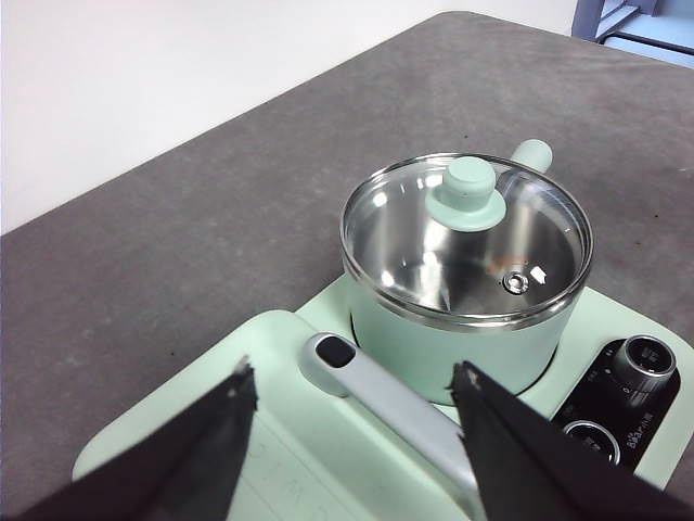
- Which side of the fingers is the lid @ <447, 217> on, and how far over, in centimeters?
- 5.5 cm right.
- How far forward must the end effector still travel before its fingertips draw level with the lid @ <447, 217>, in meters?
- 0.184 m ahead.
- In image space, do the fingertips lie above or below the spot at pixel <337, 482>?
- The fingertips appear above the spot at pixel <337, 482> in the image.
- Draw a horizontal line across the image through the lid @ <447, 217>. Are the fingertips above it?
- No.
